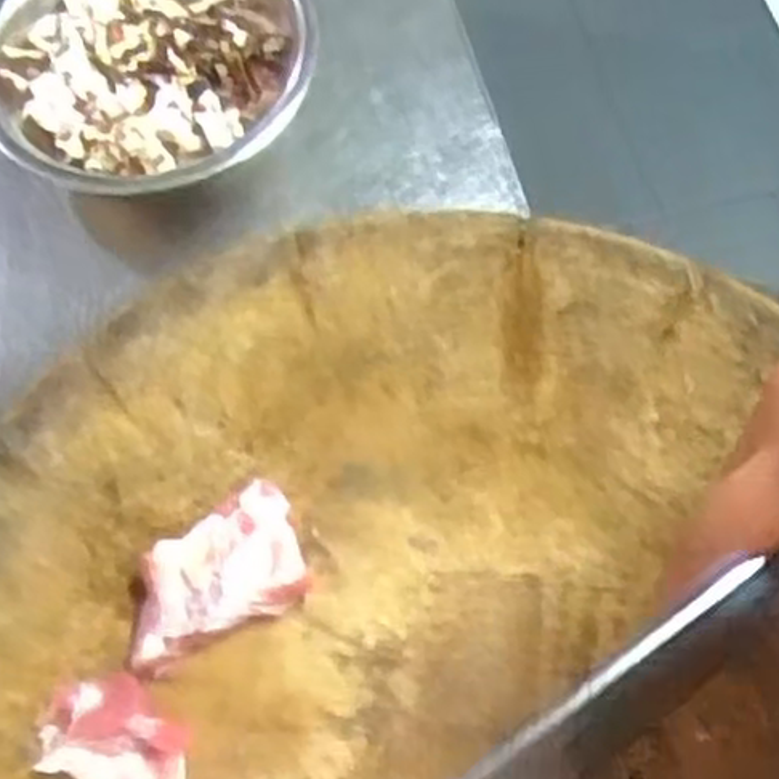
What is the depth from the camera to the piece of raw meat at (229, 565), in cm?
42.2
